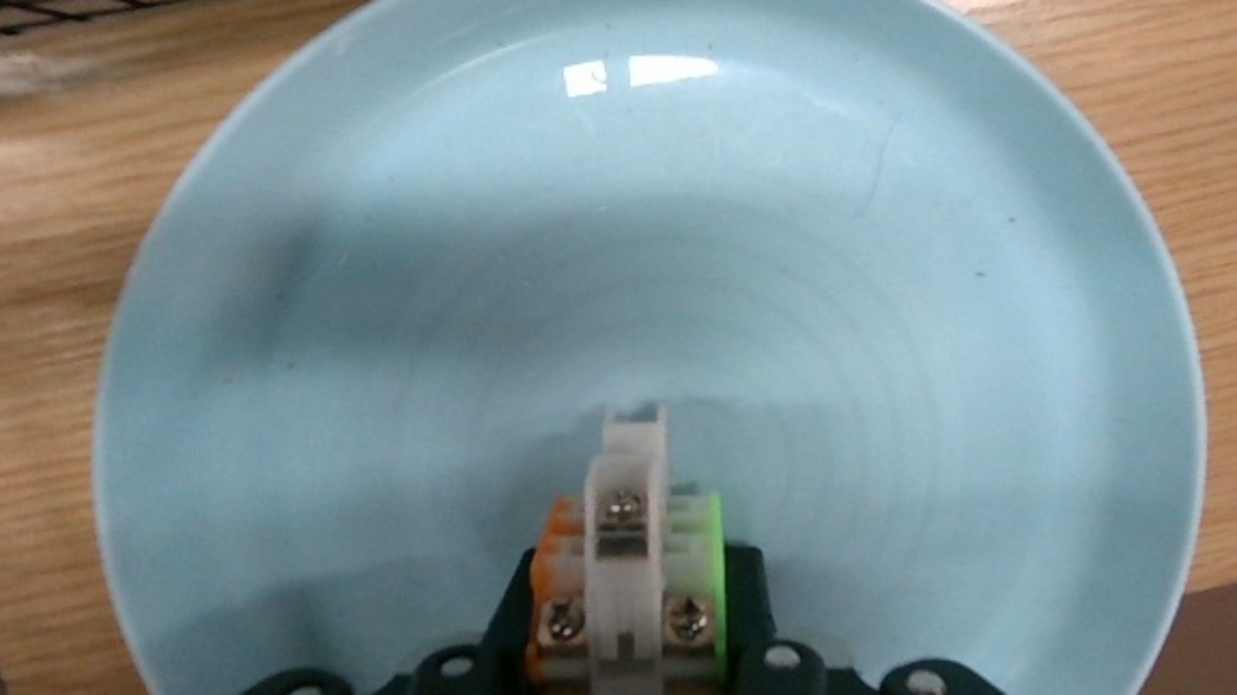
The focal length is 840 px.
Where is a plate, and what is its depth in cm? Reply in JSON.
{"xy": [646, 252], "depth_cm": 14.9}
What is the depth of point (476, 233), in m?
0.146
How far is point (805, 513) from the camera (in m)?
0.161
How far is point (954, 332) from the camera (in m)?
0.155
